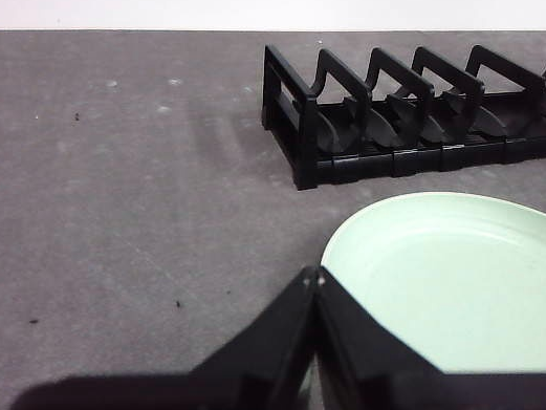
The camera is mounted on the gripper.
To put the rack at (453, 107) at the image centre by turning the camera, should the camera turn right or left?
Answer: right
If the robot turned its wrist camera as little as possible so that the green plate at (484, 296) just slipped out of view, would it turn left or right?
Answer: left
